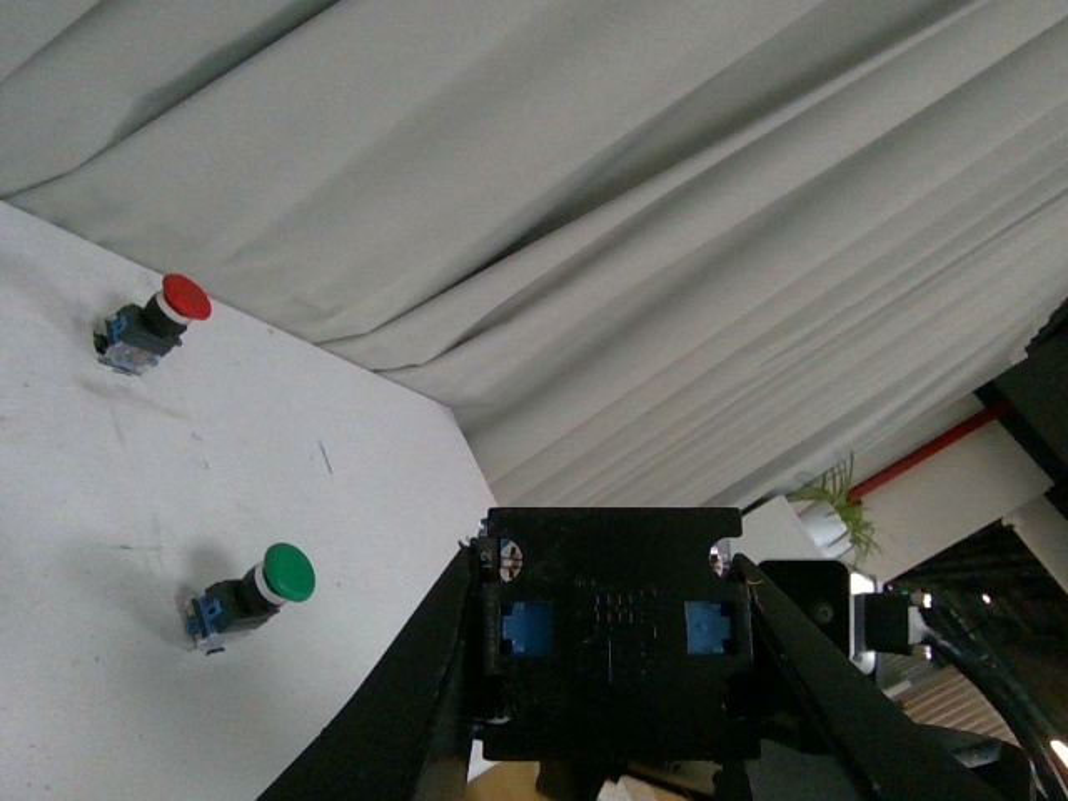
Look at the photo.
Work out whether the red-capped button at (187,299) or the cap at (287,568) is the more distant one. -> red-capped button
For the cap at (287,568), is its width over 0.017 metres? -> yes
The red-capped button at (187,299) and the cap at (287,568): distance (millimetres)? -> 206
